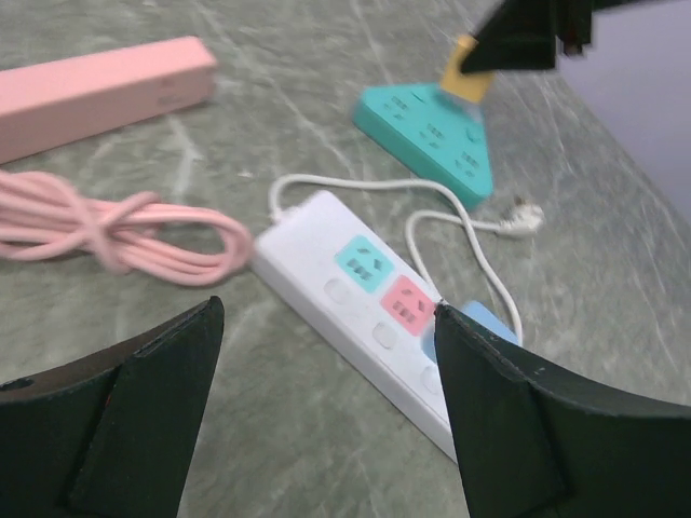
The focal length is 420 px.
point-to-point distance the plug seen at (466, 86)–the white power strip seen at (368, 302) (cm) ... 23.0
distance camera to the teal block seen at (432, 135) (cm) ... 39.4
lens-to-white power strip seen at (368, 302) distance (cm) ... 27.8
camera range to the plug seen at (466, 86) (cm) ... 37.8
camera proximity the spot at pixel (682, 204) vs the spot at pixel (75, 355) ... spot at pixel (75, 355)
